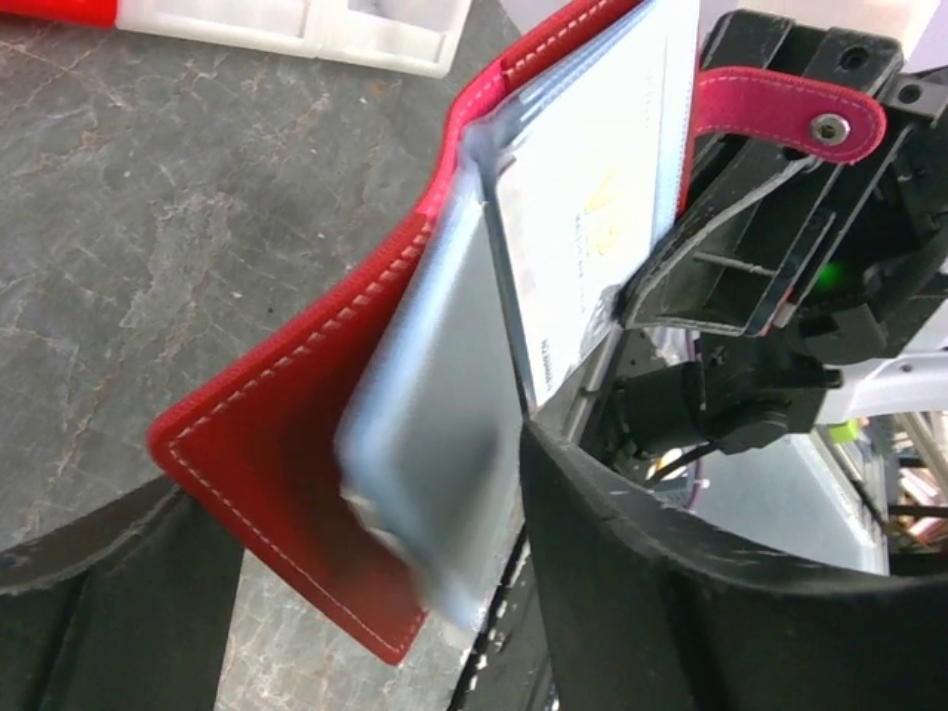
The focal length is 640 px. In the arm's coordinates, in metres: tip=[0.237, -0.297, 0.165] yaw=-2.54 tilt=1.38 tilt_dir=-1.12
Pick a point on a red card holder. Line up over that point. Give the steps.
Red card holder: pixel (242, 437)
Spot straight below the gripper: (385, 437)
Gap right in the image ≈ -0.046 m
Gap up in the image ≈ -0.016 m
Image right, in the arm's axes = (cos(yaw), sin(yaw)) = (cos(-2.54), sin(-2.54)) = (-0.824, -0.566)
Image up, in the arm's axes = (-sin(yaw), cos(yaw)) = (0.566, -0.824)
Move = gap right × image right + gap up × image up = -0.046 × (-0.824, -0.566) + (-0.016) × (0.566, -0.824) = (0.029, 0.039) m
Goal = tip + move = (0.237, -0.297) + (0.029, 0.039) = (0.266, -0.258) m
Distance to move = √(0.029² + 0.039²) = 0.049 m
Lined up already (within 0.02 m)? 0.049 ≥ 0.02, so no
